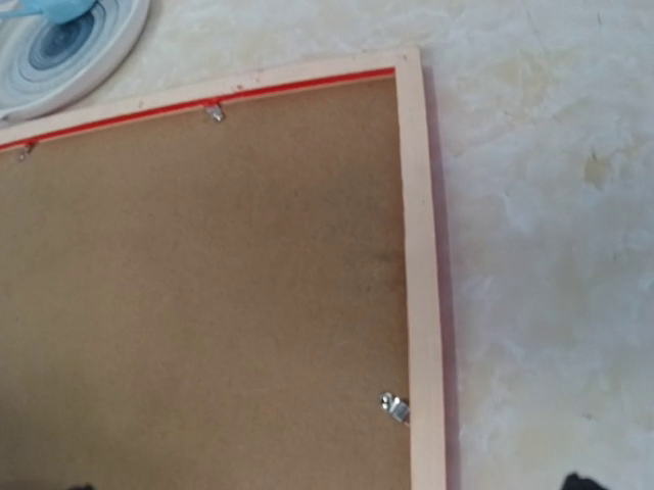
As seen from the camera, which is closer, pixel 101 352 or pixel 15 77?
pixel 101 352

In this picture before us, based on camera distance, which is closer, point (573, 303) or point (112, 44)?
point (573, 303)

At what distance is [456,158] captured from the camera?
0.936ft

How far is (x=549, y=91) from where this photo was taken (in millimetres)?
286

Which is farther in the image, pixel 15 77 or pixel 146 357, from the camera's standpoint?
pixel 15 77

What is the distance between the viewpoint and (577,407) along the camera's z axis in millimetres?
221

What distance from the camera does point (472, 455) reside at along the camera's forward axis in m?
0.226

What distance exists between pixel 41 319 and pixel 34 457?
87mm

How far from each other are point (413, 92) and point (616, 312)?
0.166 m

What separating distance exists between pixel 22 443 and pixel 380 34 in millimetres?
346

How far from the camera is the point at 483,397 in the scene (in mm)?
234

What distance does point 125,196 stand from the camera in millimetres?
329

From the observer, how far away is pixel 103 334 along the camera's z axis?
0.950ft

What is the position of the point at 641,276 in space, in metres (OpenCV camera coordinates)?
(0.159, 0.015, 0.235)

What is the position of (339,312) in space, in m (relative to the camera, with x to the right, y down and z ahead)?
(0.009, 0.034, 0.264)

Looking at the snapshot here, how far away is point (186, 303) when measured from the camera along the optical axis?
0.940 ft

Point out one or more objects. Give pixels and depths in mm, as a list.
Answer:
- saucer [73, 41]: 414 mm

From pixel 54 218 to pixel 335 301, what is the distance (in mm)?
209
